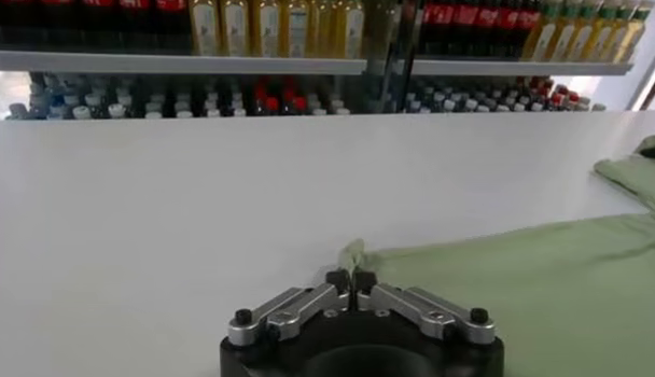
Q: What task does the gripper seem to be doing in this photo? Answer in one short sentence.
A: It seems to be gripping and handling a piece of cloth on a table.
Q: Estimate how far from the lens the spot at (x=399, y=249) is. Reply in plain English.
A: Around 256 mm.
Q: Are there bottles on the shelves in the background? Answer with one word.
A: Yes
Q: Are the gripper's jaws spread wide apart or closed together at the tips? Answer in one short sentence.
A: The jaws are closed together at the tips.
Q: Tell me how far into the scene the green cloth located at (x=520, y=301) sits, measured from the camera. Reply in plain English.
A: The depth is 242 mm.
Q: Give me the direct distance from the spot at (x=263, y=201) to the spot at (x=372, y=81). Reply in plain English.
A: They're about 751 mm apart.
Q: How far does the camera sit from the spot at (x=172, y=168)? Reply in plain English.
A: 314 mm from the camera.
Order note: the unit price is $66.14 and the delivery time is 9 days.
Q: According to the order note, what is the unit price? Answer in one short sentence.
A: The unit price is $66.14.
